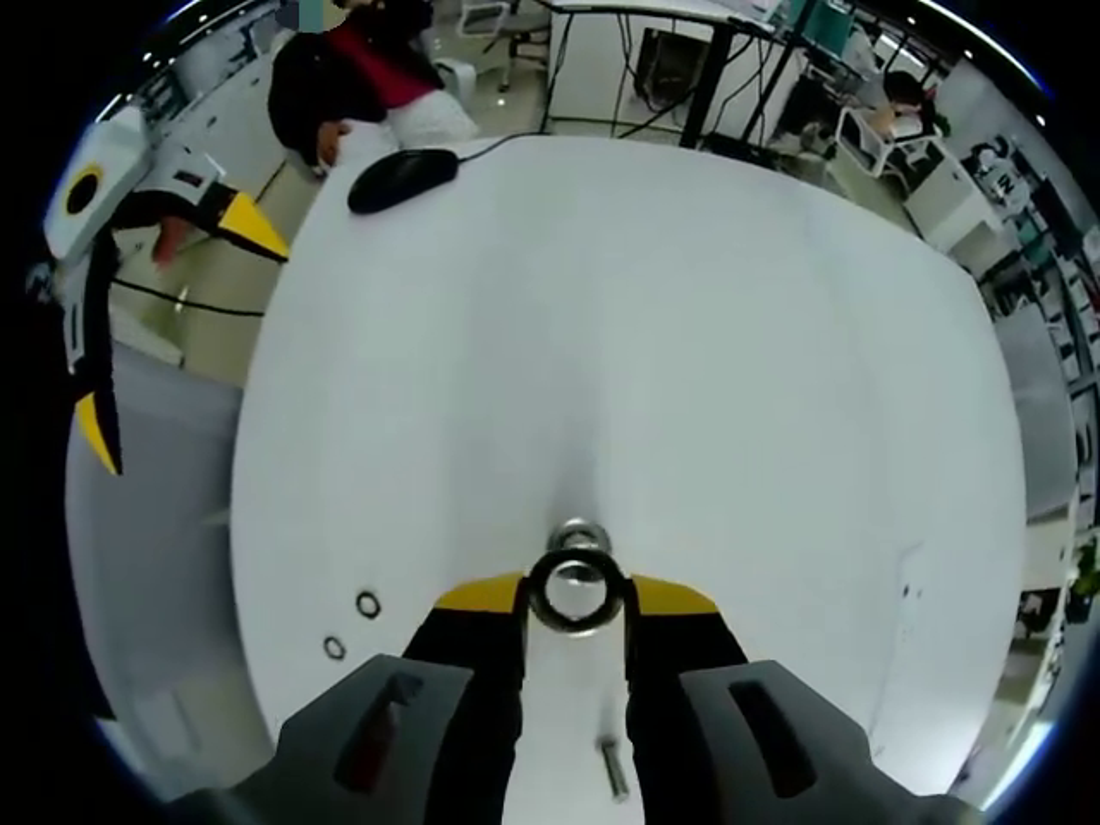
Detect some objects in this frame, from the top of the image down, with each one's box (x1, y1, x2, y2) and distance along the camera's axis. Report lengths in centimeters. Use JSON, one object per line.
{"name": "black computer mouse", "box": [347, 150, 459, 215], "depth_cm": 25.0}
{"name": "small black ring", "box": [356, 591, 382, 620], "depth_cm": 18.8}

